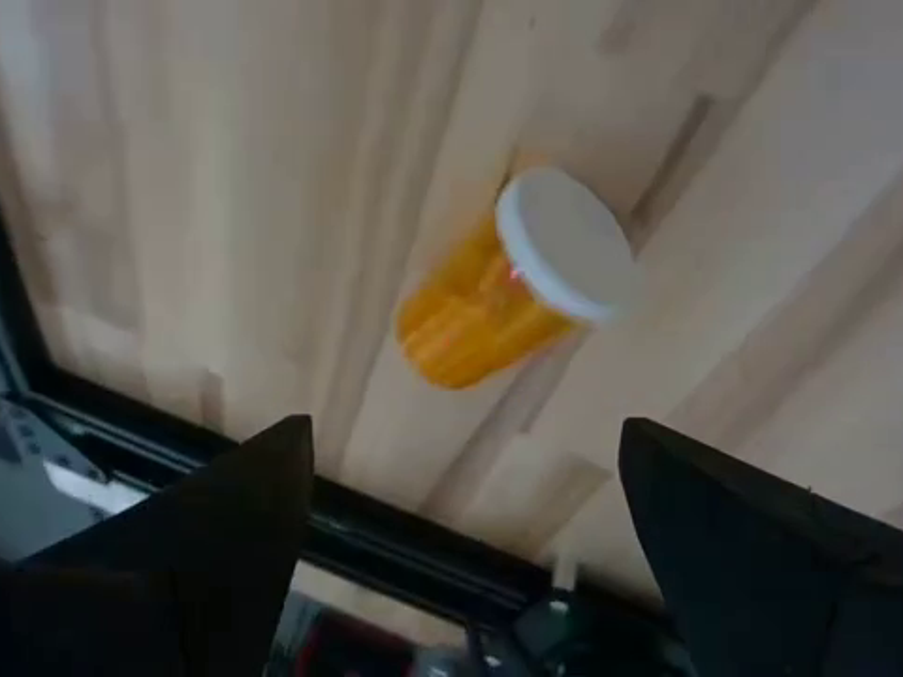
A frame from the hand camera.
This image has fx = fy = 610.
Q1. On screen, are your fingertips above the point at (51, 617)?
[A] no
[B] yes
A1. [B]

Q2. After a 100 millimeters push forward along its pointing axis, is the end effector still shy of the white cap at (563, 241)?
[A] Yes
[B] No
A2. [B]

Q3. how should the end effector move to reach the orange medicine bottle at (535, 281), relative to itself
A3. right: 18 millimeters, then up: 17 millimeters, then forward: 55 millimeters

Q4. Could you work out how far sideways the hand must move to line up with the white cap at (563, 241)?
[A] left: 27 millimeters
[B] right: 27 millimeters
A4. [B]

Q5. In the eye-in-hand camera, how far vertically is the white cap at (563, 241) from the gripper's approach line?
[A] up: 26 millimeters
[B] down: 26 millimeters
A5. [A]

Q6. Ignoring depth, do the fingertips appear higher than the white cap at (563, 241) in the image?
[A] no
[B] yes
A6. [A]

